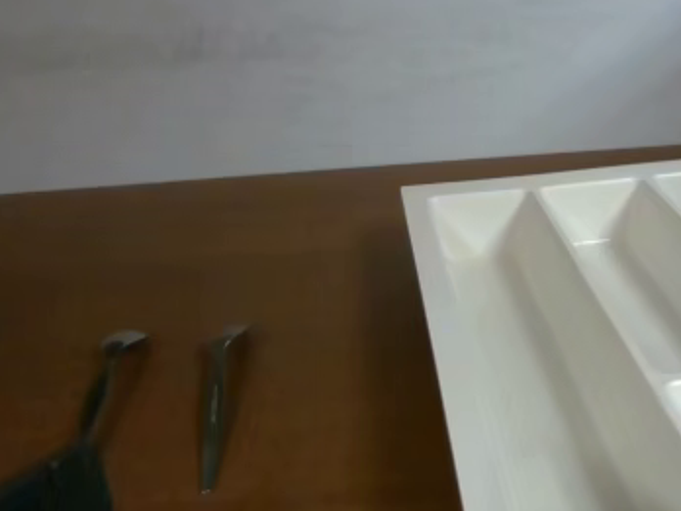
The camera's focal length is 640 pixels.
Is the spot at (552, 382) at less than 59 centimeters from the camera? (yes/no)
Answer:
Yes.
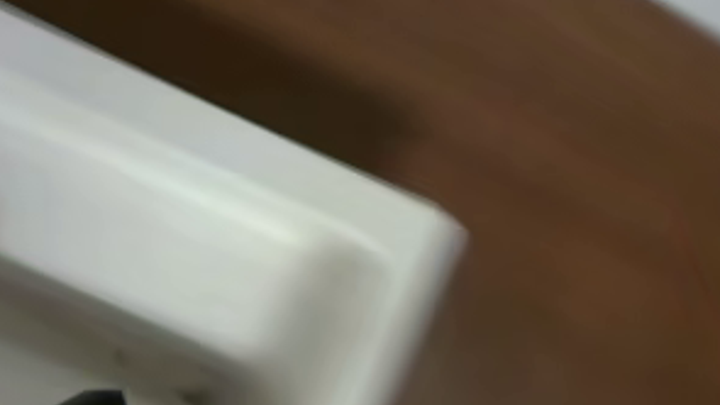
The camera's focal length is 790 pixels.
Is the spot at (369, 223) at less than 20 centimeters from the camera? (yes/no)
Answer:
No.
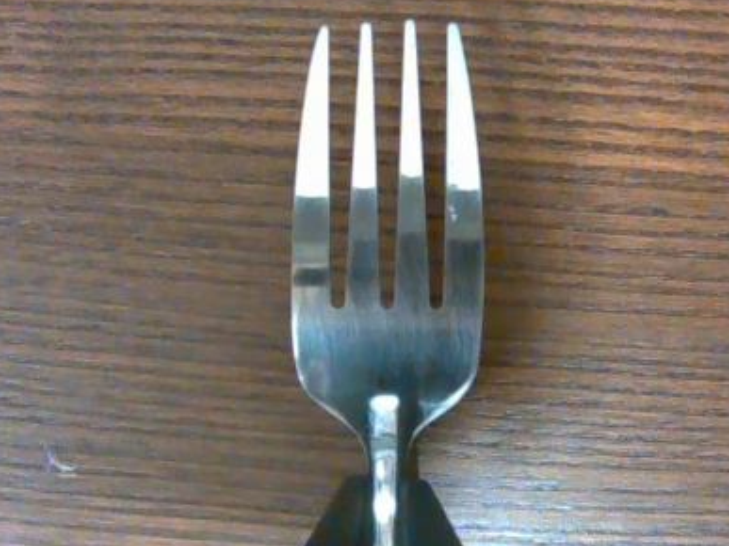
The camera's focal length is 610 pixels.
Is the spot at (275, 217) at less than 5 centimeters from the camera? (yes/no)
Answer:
No.
